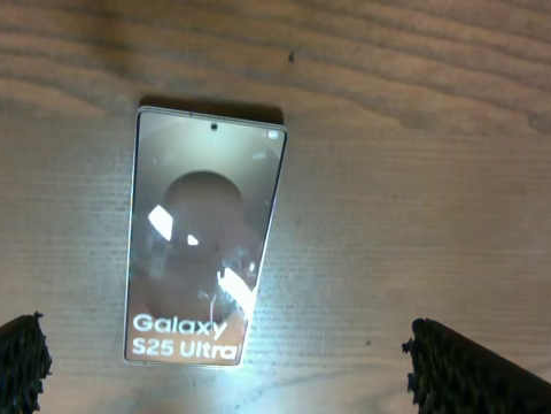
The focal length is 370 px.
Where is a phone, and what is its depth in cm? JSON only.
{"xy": [207, 155], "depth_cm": 19.7}
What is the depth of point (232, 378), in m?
0.267
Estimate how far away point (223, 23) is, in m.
0.182
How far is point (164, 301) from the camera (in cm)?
22.7
